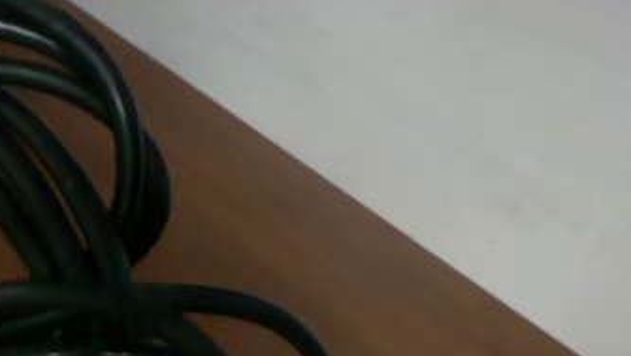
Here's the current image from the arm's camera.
**I need to know: is the white wall located at (545, 102) nearer the camera than the surface at (23, 232) is? Return a boolean.**
false

**What's the z-distance of the surface at (518, 134) from the camera?**
53.1 cm

**What is the distance between the camera and the surface at (157, 64)?**
75.6 cm

**Depth estimate for the surface at (607, 42), please.**
46.3 cm

**Looking at this photo, what's the depth of the surface at (36, 309)?**
12.0 cm

**The surface at (185, 249) — depth?**
54.0 cm

